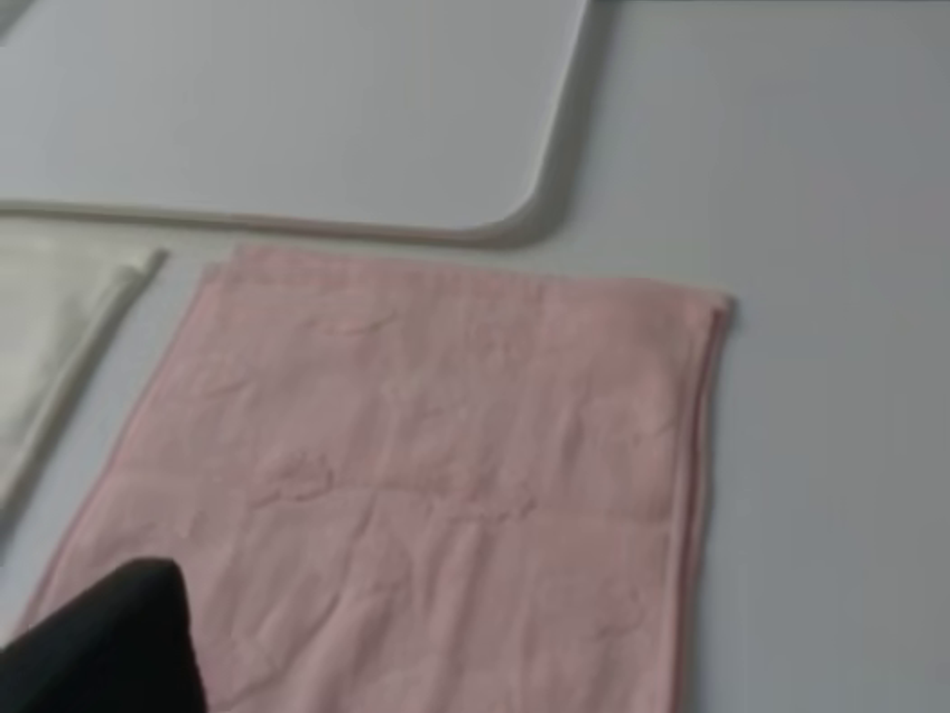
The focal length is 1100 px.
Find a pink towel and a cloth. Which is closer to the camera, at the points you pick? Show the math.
Pink towel: at (416, 479), depth ≈ 44.0 cm
Cloth: at (65, 289), depth ≈ 51.8 cm
Compare the depths: 44.0 < 51.8
Closer to the camera: pink towel
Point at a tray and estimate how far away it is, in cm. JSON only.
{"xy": [315, 82], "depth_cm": 62.5}
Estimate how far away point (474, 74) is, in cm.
62.2
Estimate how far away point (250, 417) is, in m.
0.464
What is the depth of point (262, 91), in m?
0.622
